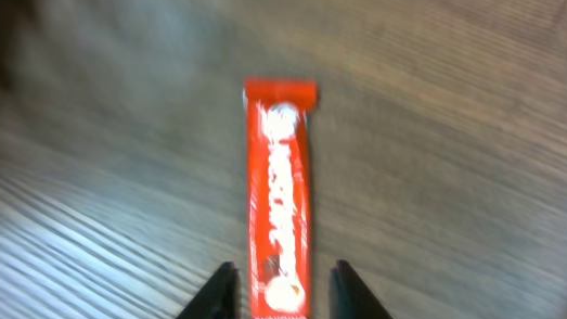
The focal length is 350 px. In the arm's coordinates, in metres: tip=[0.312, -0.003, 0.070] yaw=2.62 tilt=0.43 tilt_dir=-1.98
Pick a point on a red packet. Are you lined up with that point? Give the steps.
Red packet: at (280, 100)
Spot straight below the gripper: (292, 220)
Gap right in the picture ≈ -0.007 m
Gap up in the picture ≈ 0.060 m
Picture right, in the arm's axes = (cos(yaw), sin(yaw)) = (cos(2.62), sin(2.62)) = (-0.867, 0.498)
Picture up, in the arm's axes = (-sin(yaw), cos(yaw)) = (-0.498, -0.867)
Move = gap right * picture right + gap up * picture up = -0.007 * (-0.867, 0.498) + 0.060 * (-0.498, -0.867) = (-0.024, -0.056) m
Goal = tip + move = (0.312, -0.003) + (-0.024, -0.056) = (0.288, -0.059) m
Distance to move = sqrt((-0.024)^2 + (-0.056)^2) = 0.061 m
Lined up (within 0.02 m)? 0.061 >= 0.02, so no
